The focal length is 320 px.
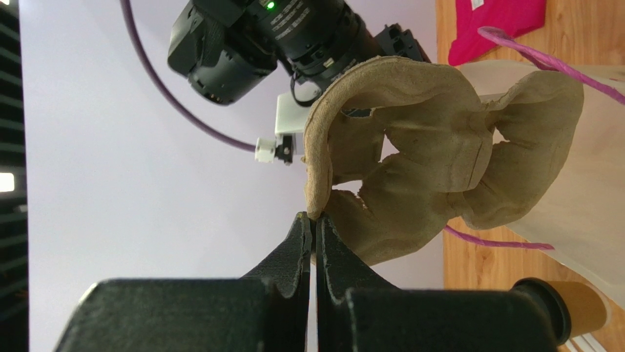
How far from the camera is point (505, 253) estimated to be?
0.611m

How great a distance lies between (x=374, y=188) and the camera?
0.553 ft

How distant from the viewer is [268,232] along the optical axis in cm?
73.1

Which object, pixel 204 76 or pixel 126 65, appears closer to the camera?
pixel 204 76

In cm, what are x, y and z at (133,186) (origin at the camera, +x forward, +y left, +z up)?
(67.9, 39.5, -1.5)

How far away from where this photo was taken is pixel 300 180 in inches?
29.24

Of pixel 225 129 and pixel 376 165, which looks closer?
pixel 376 165

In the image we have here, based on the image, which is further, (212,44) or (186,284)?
(212,44)

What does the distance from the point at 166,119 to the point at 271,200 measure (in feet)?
0.955

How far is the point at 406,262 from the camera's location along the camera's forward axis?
2.625 feet

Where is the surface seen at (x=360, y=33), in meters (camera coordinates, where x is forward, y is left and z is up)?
(0.225, -0.031, 0.104)

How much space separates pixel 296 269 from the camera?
0.266 ft

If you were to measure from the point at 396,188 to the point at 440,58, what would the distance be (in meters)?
0.762

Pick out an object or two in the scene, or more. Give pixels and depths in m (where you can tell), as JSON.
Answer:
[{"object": "grey pulp cup carrier", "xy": [411, 169], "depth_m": 0.164}, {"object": "cream paper bag", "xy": [587, 183]}, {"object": "black lid", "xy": [555, 315]}]

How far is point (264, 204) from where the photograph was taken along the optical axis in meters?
0.728

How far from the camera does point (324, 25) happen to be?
207 millimetres

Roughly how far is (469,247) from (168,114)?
73.3 centimetres

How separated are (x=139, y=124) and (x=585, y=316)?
838mm
